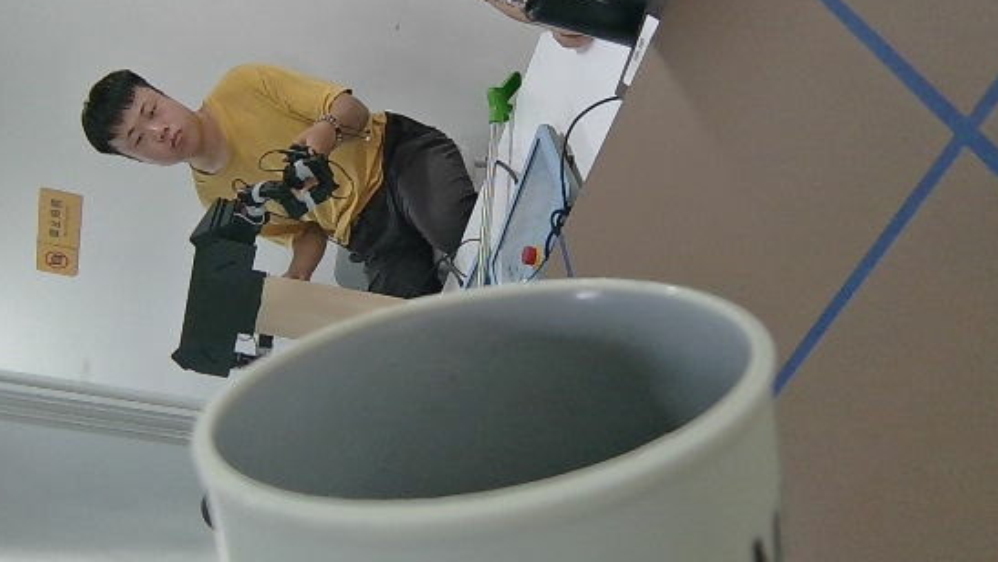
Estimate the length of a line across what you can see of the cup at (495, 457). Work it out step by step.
Real span ~ 7.6 cm
Edges: (194, 457), (776, 457)
Apparent span = 776 - 194 = 582 px
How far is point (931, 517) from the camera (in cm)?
40.3
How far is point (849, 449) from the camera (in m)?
0.465
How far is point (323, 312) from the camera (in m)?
1.856
